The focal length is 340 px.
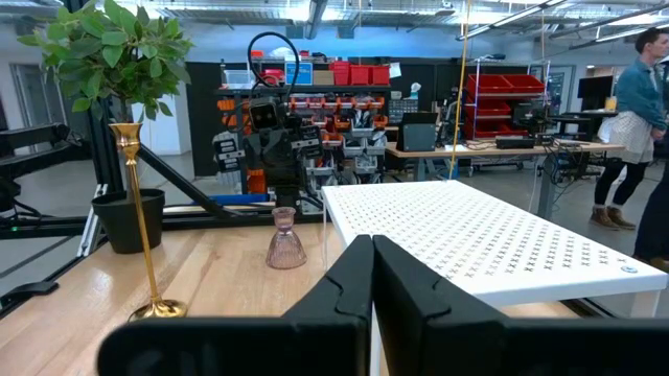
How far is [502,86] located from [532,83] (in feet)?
1.446

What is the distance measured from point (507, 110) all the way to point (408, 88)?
1476mm

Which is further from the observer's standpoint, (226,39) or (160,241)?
(226,39)

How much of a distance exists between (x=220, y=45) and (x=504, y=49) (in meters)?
4.144

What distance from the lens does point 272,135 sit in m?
0.557

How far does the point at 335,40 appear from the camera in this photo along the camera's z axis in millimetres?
4901

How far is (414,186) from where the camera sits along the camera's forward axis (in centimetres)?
50.6

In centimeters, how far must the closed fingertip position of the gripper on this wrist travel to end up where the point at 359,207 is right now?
29.8

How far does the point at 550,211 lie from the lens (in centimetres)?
291.5

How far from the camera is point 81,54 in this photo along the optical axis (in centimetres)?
47.4

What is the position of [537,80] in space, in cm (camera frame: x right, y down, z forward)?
(292.0, -158.5, 484.8)

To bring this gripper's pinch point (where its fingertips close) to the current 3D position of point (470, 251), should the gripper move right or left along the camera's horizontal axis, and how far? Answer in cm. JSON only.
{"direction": "right", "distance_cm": 10.3}

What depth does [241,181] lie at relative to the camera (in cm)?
282.9

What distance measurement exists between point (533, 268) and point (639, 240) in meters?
2.882

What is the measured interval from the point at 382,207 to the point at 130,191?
1.680 feet

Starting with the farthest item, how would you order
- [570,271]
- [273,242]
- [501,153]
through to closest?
[501,153], [273,242], [570,271]

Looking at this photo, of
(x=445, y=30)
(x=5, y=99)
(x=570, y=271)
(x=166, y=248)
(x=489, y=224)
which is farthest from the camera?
(x=445, y=30)

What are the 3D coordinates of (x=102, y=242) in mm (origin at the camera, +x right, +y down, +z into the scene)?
(-461, 104, 662)

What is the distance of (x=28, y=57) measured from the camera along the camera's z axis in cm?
401.7

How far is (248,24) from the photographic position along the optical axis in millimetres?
4714

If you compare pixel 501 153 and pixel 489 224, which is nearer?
pixel 489 224

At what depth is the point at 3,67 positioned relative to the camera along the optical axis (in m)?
3.950

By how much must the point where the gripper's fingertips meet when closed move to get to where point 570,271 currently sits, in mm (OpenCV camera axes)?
(163, 41, 138)

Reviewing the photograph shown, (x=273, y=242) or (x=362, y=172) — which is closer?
(x=273, y=242)

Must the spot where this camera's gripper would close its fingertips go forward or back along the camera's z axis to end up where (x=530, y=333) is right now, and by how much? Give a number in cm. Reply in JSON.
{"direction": "back", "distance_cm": 7.5}

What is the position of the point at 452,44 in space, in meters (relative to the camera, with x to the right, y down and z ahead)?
(1.720, -2.166, 4.981)

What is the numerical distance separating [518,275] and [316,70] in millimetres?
2247
